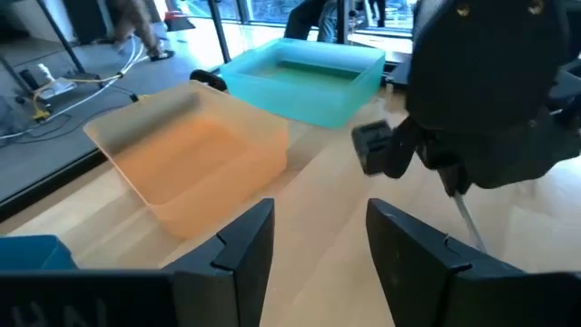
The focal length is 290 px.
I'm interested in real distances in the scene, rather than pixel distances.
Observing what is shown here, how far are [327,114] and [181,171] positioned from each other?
0.237 metres

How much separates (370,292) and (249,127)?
0.278 meters

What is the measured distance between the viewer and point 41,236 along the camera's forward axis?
26.7 centimetres

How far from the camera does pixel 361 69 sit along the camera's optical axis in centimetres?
57.9

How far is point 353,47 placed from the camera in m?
0.575

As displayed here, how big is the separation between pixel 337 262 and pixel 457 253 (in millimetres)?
239

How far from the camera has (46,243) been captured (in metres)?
0.270

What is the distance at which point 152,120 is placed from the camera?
492 mm

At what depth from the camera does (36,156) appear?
7.188ft

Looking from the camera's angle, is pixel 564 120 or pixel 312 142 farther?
pixel 312 142

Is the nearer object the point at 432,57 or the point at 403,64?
the point at 432,57

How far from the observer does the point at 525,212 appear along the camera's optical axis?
0.315 m

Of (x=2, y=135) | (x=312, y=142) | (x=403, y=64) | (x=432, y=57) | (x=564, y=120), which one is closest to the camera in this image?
(x=432, y=57)

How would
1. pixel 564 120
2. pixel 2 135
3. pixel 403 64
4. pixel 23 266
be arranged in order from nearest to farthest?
pixel 564 120 → pixel 23 266 → pixel 403 64 → pixel 2 135

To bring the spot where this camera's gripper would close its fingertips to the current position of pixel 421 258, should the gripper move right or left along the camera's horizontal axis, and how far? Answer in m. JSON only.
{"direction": "right", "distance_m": 0.020}

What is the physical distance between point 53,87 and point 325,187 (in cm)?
361.4

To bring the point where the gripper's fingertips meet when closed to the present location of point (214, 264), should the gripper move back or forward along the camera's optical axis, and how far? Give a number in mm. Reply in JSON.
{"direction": "back", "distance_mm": 48}

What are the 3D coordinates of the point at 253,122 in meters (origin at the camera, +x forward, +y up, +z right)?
(0.420, 0.064, -0.057)

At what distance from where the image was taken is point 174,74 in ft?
10.365

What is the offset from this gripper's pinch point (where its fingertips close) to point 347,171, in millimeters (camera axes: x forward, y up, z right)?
(284, 13, 62)

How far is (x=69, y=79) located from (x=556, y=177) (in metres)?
3.909

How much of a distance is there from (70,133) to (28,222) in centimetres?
254.7

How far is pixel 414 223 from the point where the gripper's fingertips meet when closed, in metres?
0.036

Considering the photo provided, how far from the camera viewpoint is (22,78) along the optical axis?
2.855 m

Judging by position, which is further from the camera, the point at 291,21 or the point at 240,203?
the point at 291,21

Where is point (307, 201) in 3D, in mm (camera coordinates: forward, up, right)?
(360, -42, 17)

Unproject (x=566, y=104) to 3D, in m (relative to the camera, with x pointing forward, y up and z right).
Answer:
(0.173, 0.037, 0.162)
